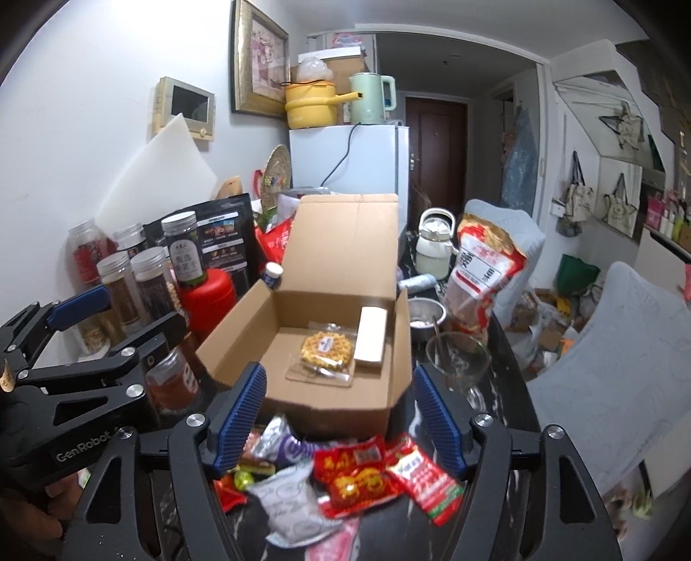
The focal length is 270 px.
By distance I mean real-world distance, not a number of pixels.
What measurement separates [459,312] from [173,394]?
1.603 ft

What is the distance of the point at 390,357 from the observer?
45.5 centimetres

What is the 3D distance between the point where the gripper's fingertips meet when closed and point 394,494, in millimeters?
226

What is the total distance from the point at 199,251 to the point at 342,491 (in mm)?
390

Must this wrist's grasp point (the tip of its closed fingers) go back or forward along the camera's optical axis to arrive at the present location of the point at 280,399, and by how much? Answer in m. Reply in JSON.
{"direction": "forward", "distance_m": 0.157}

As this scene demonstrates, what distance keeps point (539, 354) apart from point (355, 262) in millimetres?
1469

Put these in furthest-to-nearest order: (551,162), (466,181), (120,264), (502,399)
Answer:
(466,181), (551,162), (502,399), (120,264)

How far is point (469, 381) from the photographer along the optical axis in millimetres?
279

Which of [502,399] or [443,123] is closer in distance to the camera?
[502,399]

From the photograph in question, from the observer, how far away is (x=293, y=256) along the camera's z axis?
20.82 inches

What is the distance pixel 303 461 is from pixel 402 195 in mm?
1054

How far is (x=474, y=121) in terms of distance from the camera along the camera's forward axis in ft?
8.839

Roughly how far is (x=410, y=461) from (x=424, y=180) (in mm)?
3897

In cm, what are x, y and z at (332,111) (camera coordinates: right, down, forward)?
(-3.1, -77.1, 92.5)

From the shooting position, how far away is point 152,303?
326mm

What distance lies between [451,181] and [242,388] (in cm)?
404.8

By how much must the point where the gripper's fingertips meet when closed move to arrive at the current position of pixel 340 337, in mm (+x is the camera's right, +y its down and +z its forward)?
(0, 40, 343)

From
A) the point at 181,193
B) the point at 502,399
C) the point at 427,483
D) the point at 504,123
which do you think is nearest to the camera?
the point at 427,483

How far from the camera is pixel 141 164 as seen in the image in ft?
1.273

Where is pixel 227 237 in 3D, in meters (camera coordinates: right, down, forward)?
(-0.219, -0.110, 0.477)

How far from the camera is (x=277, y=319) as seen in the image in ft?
1.725

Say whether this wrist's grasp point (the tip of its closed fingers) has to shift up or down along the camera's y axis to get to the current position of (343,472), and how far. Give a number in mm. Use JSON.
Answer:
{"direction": "down", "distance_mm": 168}

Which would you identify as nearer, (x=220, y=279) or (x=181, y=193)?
(x=220, y=279)

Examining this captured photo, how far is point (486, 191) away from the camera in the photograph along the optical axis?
2817 mm

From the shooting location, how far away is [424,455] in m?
0.284

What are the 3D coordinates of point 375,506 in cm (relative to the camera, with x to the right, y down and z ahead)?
(4.1, 24.9, 23.7)

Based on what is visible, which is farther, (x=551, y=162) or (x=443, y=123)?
(x=443, y=123)
